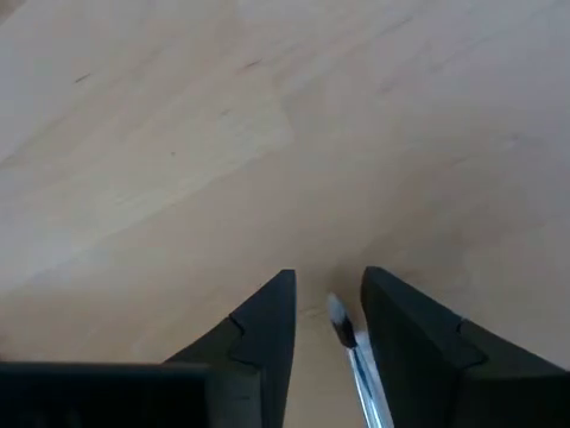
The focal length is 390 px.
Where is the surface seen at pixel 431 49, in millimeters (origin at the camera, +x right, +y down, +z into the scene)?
(33, -37, 86)

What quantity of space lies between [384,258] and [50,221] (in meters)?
0.110

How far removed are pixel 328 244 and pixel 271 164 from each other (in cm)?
2.6

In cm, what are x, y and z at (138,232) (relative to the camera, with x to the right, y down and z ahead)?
(-4.5, 0.6, 11.8)

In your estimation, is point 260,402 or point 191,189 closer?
point 260,402

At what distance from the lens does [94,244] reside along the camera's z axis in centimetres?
12.4

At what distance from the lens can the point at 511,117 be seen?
3.25 inches

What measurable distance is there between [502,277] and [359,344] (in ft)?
0.125

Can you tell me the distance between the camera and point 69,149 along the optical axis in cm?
12.4

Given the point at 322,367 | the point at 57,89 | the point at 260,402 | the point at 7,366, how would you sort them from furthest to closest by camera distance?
the point at 57,89 > the point at 322,367 > the point at 260,402 > the point at 7,366

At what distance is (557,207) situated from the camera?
81 mm

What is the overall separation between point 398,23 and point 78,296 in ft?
0.414

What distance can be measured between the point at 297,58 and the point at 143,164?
0.055 meters

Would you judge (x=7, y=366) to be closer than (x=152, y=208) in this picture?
Yes

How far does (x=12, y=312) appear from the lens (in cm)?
14.0

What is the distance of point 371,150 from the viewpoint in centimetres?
9.3

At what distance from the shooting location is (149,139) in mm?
113

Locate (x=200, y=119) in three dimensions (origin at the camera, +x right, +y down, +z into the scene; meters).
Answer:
(-0.024, -0.026, 0.107)

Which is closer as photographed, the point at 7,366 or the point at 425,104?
the point at 7,366

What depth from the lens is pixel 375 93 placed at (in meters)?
0.091

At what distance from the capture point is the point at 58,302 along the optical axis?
13.2cm

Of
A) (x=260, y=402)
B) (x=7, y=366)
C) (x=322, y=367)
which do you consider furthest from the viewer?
(x=322, y=367)
